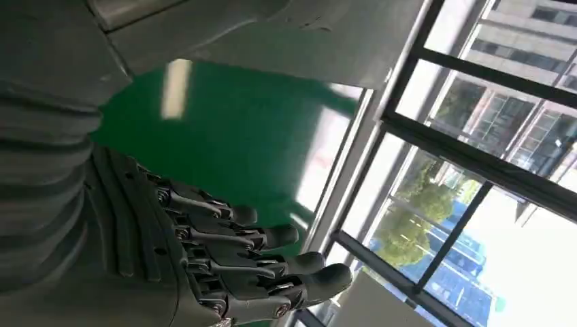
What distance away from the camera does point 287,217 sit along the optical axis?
83.1 centimetres

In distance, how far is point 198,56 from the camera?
358 mm
